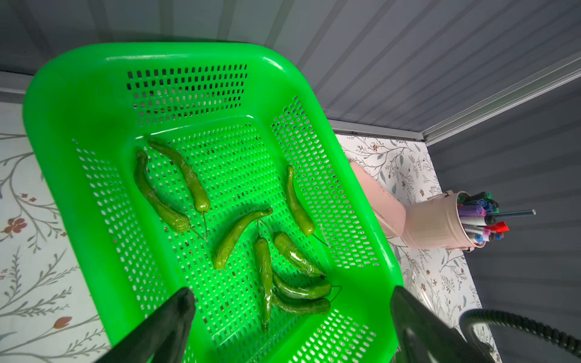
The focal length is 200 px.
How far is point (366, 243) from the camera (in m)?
0.273
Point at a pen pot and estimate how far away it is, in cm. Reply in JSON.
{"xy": [432, 230], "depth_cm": 37.6}
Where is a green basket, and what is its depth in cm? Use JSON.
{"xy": [222, 99], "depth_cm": 27.8}
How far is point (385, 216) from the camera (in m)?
0.382
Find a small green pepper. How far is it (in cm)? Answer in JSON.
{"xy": [224, 250], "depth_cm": 23.8}
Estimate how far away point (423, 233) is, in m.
0.391
